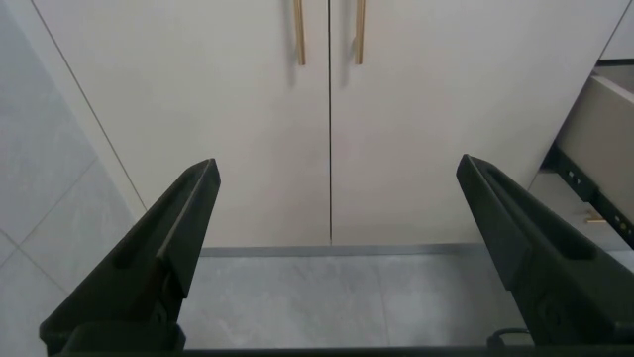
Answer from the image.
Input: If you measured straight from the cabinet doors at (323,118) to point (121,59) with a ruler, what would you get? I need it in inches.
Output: ~12.5 in
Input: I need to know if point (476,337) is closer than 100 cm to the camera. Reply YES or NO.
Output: YES
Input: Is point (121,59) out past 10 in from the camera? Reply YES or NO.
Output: YES
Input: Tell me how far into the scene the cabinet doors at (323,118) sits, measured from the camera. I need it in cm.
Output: ~54.1 cm
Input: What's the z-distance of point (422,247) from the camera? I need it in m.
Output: ~0.845 m
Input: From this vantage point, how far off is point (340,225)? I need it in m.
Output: ~0.721 m
